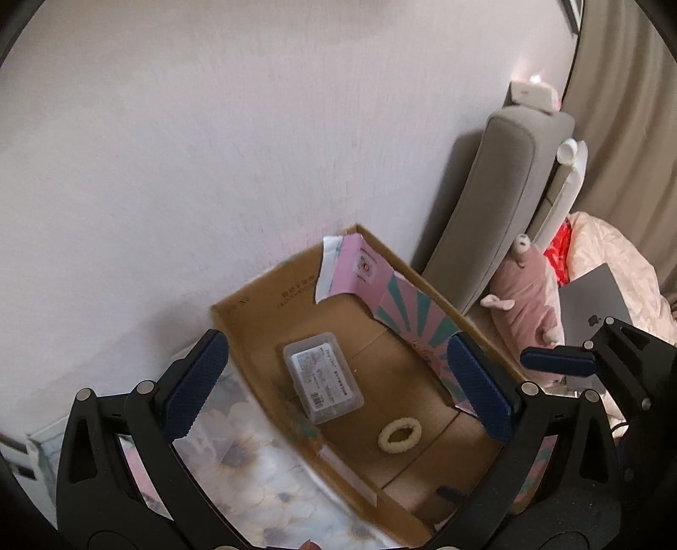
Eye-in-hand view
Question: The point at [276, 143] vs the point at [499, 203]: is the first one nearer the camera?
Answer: Yep.

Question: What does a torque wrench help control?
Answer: How tightly a bolt is fastened

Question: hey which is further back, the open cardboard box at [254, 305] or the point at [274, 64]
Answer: It would be the open cardboard box at [254, 305].

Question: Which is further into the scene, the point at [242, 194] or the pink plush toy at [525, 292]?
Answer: The pink plush toy at [525, 292] is further away.

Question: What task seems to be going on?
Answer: The gripper seems to be picking up or placing items in a cardboard box.

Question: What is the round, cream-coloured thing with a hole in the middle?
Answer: A ring, perhaps a hair tie

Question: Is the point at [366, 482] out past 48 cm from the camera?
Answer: Nope.

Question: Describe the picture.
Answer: A black gripper with dark blue pads is over an open cardboard box holding a few small items, beside a pale wall, with a grey upholstered piece and a pink plush toy to the right.

